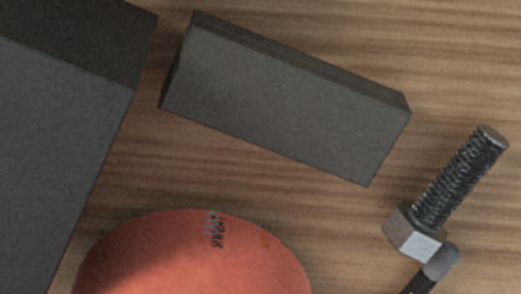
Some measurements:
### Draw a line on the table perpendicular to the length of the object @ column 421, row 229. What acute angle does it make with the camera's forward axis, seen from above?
60 degrees

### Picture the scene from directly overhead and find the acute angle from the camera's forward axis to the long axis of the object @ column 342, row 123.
64 degrees

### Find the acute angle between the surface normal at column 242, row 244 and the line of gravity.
90 degrees

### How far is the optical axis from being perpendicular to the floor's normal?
60 degrees

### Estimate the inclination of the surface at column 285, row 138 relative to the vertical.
90 degrees

